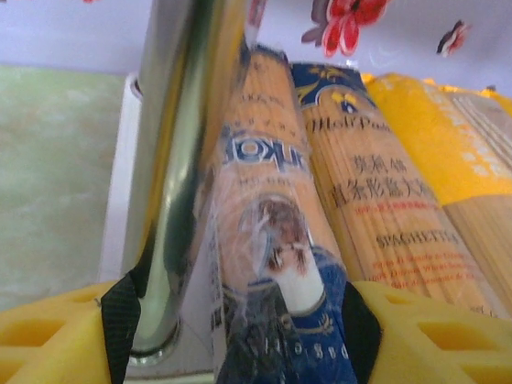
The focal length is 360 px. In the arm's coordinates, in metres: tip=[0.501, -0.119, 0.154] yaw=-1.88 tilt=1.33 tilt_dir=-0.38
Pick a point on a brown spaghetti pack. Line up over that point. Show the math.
Brown spaghetti pack: pixel (397, 239)
Going straight down, the gripper lands at: (188, 365)
Offset right in the image ≈ 0.092 m
Offset up in the image ≈ 0.056 m
Image right, in the arm's axes = (cos(yaw), sin(yaw)) = (cos(-1.88), sin(-1.88)) = (-0.304, -0.953)
Image up, in the arm's axes = (-sin(yaw), cos(yaw)) = (0.953, -0.304)
Move = offset right × image right + offset up × image up = 0.092 × (-0.304, -0.953) + 0.056 × (0.953, -0.304) = (0.025, -0.105) m
New position = tip + move = (0.501, -0.119) + (0.025, -0.105) = (0.526, -0.224) m
Length of the move = √(0.025² + (-0.105)²) = 0.108 m
Lined up before the move (within 0.02 m)? 0.108 ≥ 0.02, so no
